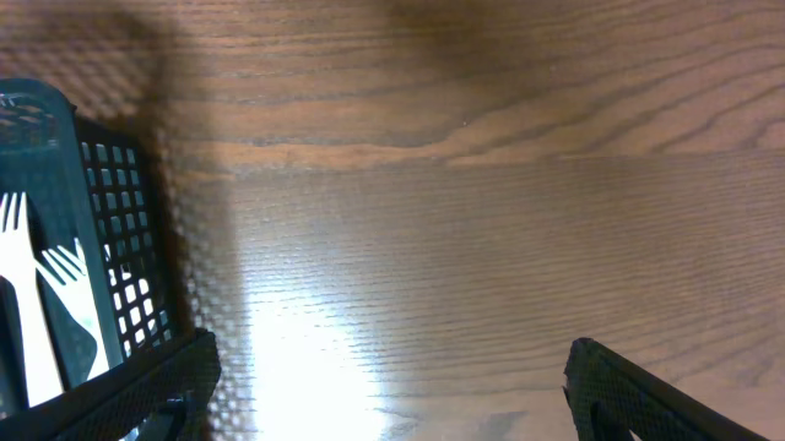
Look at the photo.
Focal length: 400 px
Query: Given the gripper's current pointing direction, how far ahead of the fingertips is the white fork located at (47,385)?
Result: 0.113m
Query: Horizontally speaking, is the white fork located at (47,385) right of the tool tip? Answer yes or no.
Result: No
